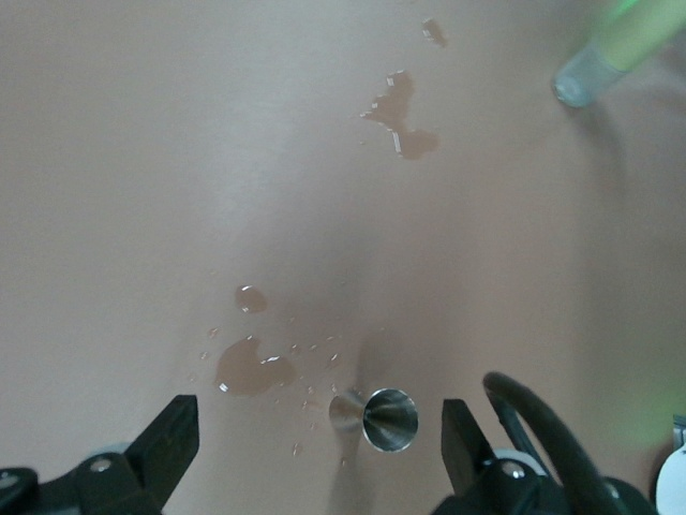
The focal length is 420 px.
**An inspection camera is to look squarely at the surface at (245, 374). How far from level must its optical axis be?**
90°

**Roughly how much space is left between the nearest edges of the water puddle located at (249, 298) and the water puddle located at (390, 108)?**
0.260 m

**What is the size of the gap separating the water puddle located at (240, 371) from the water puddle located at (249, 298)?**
0.025 m

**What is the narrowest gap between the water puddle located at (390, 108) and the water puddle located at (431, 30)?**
0.085 m

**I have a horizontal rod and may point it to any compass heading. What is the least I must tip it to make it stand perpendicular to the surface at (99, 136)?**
90°

